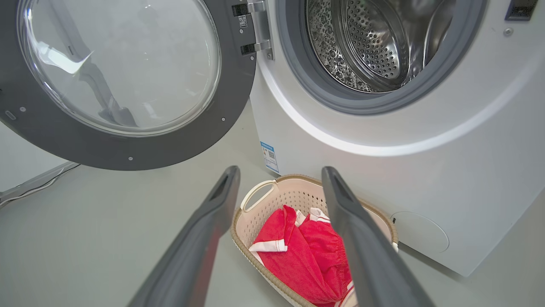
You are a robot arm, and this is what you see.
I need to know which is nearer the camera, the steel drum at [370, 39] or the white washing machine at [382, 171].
the white washing machine
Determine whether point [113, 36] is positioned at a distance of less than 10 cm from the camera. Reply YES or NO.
NO
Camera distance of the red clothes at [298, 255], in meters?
0.410 m
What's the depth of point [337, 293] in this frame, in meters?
0.369 m
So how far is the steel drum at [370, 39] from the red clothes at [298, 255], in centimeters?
65.0 cm
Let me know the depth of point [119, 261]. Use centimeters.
55.7 cm
